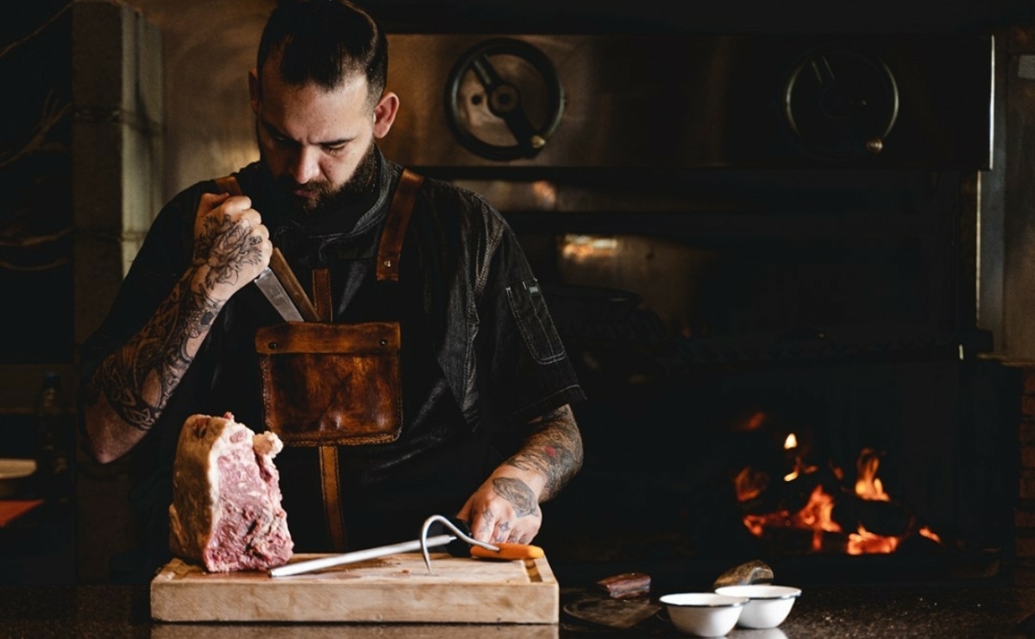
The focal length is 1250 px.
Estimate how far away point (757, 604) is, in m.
1.74
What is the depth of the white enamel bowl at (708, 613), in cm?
169.0
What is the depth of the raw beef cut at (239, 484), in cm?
190.7
